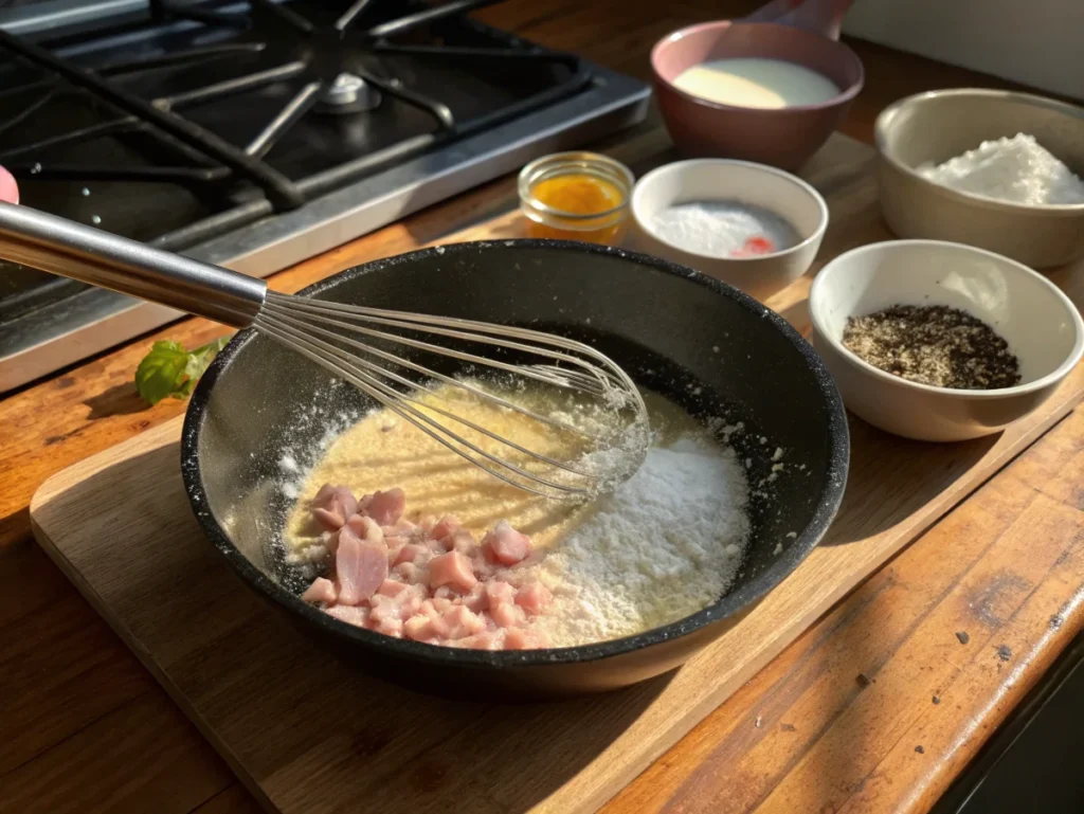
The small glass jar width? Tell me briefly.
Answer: I'd put it at 5.7 centimeters.
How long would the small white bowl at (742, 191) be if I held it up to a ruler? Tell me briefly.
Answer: around 9.8 centimeters
